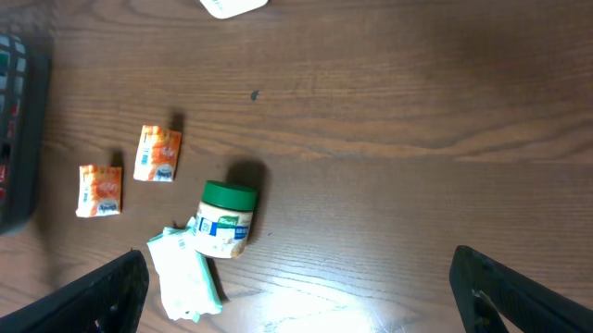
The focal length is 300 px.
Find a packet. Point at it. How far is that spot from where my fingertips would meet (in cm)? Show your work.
Where the fingertips would meet: at (293, 275), depth ≈ 9.5 cm
Packet: at (157, 154), depth ≈ 40.5 cm
Ahead = object depth - fingertip depth = 40.5 - 9.5 = 31.0 cm
Right of the fingertips ≈ -18.3 cm
Down from the fingertips ≈ -5.0 cm
Distance = √(ahead² + right² + down²) = √(31.0² + (-18.3)² + (-5.0)²) = 36.3 cm
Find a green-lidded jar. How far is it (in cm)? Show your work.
Pixel: (229, 199)
Edge pixels: (197, 214), (248, 226)
Apparent span = √((248 - 197)² + (226 - 214)²) = 52 px
Actual span ≈ 6.2 cm
Depth = focal length × actual span / apparent span = 300 × 6.2 / 52 = 35.8 cm
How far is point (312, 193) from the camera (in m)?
0.385
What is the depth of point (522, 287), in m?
0.068
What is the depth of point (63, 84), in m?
0.524
